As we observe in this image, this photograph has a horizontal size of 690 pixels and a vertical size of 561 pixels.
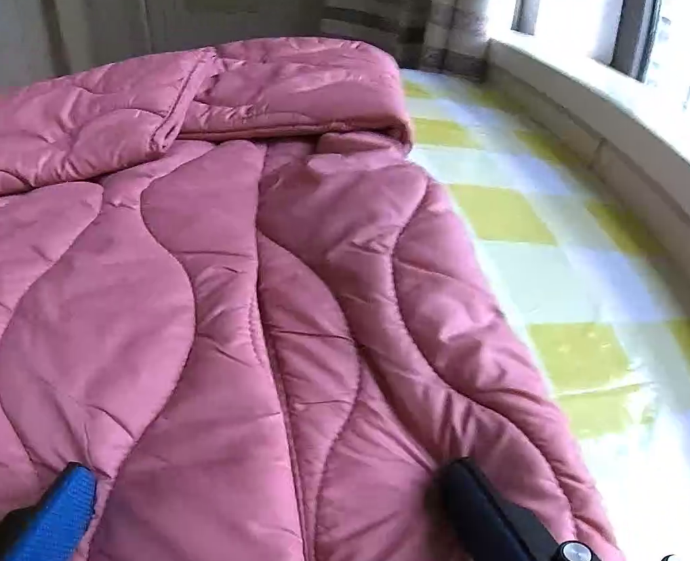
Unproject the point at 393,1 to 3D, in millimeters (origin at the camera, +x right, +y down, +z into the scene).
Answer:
(122, -563, 700)

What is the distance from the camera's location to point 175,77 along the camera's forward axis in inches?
9.09

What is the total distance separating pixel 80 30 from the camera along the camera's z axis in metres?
0.817

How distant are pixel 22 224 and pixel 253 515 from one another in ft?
0.594

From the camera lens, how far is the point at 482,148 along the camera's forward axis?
1.173 feet

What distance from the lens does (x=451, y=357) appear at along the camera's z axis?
0.402ft

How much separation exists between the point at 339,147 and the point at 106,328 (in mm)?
145

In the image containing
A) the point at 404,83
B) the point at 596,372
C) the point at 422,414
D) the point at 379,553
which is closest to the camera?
the point at 379,553

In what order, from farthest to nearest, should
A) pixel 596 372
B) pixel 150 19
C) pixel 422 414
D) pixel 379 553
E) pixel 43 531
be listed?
pixel 150 19, pixel 596 372, pixel 422 414, pixel 379 553, pixel 43 531

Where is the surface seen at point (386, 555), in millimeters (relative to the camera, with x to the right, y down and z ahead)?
(13, 67, 87)

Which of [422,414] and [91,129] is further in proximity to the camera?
[91,129]

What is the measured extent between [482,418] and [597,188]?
341 millimetres

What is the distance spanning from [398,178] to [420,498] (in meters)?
0.134

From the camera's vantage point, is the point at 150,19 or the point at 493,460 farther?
the point at 150,19

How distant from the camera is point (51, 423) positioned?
99 mm

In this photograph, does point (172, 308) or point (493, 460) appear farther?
point (172, 308)

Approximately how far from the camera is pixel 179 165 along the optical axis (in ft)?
0.652

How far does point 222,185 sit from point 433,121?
0.893ft

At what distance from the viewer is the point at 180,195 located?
0.579 ft

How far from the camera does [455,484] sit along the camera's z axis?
95 millimetres

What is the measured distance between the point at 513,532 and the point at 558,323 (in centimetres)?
15.7

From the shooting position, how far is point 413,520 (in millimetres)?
94

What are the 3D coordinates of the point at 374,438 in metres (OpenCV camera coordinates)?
(0.009, 0.043, 0.108)
